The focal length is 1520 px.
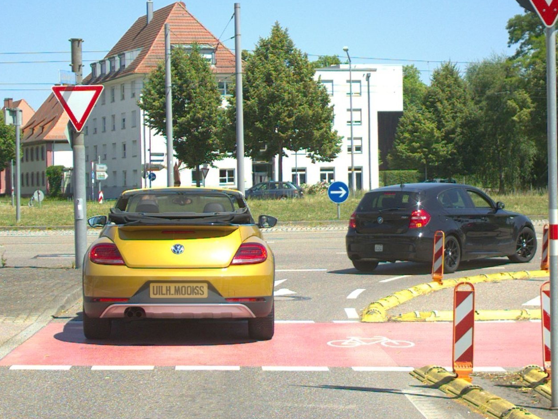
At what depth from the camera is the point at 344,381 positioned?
11696 mm

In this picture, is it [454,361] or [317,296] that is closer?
[454,361]

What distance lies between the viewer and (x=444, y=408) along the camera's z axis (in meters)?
10.4

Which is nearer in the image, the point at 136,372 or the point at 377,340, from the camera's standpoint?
the point at 136,372

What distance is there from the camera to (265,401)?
1051 cm

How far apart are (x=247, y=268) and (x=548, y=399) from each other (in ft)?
11.8

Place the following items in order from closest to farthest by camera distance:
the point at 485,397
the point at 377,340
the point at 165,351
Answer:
1. the point at 485,397
2. the point at 165,351
3. the point at 377,340

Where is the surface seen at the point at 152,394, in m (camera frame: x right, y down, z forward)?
(-0.91, 1.31, 10.88)

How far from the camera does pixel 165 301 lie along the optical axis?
528 inches

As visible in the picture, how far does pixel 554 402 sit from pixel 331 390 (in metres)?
1.65

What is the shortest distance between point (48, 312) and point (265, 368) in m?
4.90

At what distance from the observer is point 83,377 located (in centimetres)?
1172

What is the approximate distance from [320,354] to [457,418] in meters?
3.66

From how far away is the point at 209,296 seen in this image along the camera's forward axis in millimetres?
13426

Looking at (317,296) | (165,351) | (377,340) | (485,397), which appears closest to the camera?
(485,397)

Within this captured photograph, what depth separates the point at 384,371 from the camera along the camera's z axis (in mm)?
12261

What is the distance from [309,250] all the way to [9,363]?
1828 centimetres

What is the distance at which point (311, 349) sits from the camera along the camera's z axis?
45.4 ft

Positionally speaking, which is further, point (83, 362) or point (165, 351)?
point (165, 351)

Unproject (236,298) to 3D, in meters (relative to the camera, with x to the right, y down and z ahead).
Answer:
(-0.37, 0.78, 13.36)

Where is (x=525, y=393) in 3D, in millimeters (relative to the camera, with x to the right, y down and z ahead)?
(1792, 1326, 11081)

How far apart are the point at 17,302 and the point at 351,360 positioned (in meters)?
5.91

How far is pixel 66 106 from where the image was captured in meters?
24.3
